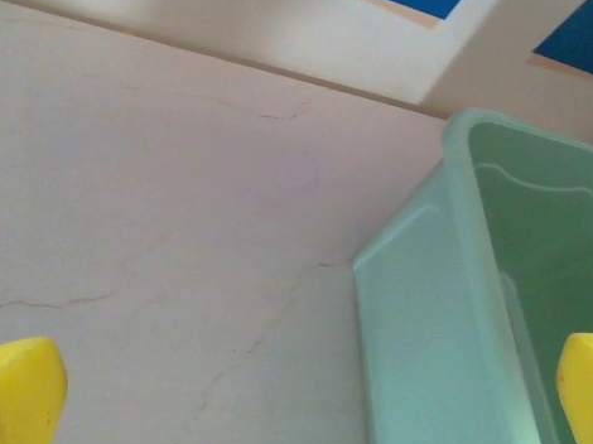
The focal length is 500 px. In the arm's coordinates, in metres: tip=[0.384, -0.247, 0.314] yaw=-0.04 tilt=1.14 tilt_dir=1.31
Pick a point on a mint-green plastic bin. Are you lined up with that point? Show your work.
Mint-green plastic bin: pixel (476, 281)
Where the gripper would land, going straight down: below the picture
Error right in the picture: about 0.148 m
Error up in the picture: about 0.086 m
Picture right, in the arm's axes = (cos(yaw), sin(yaw)) = (cos(-0.04), sin(-0.04)) = (0.999, -0.040)
Picture up, in the arm's axes = (-sin(yaw), cos(yaw)) = (0.040, 0.999)
Move = error right * picture right + error up * picture up = 0.148 * (0.999, -0.040) + 0.086 * (0.040, 0.999) = (0.151, 0.080) m
Goal = tip + move = (0.384, -0.247) + (0.151, 0.080) = (0.535, -0.167) m
Length of the move = sqrt(0.151^2 + 0.080^2) = 0.171 m
Lined up (within 0.02 m)? 0.171 >= 0.02, so no
